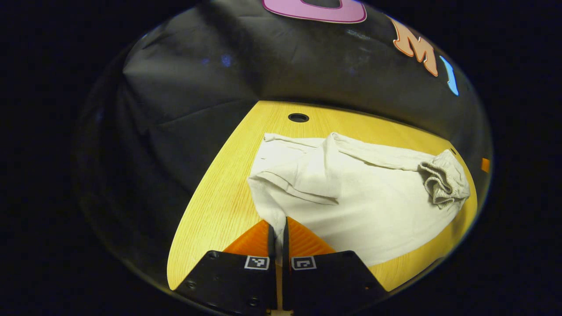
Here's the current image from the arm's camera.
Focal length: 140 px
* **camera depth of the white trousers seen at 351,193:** 16.9 centimetres.
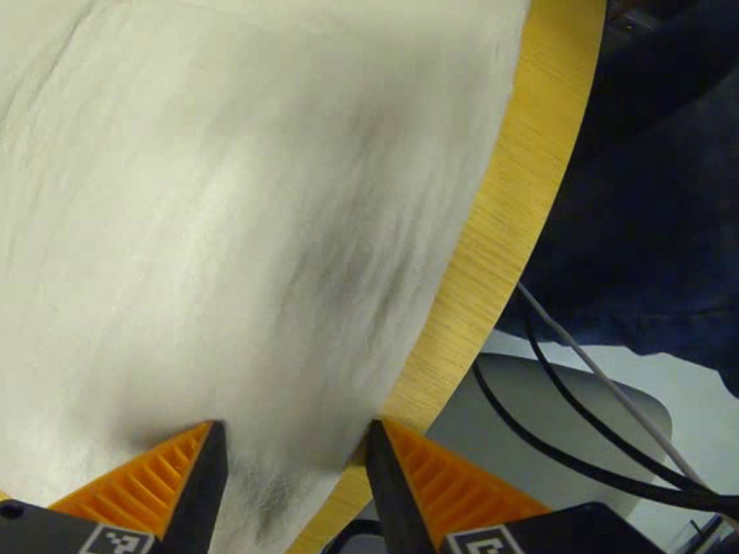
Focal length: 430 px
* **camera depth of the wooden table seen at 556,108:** 17.7 centimetres.
